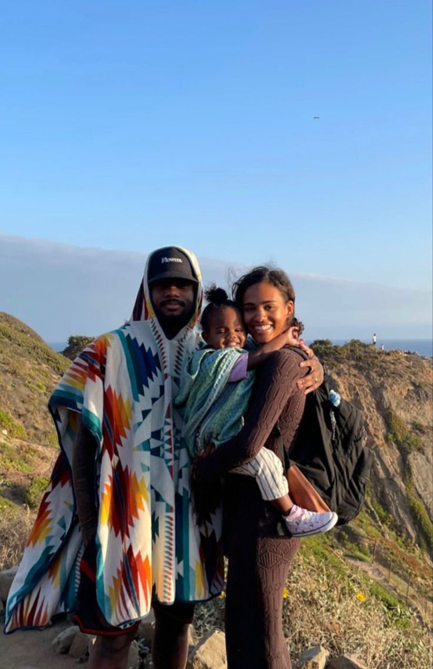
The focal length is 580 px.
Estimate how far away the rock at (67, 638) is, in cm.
324.6
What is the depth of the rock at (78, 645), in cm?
316.8
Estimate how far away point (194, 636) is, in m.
3.26
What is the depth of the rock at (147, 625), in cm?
325.4
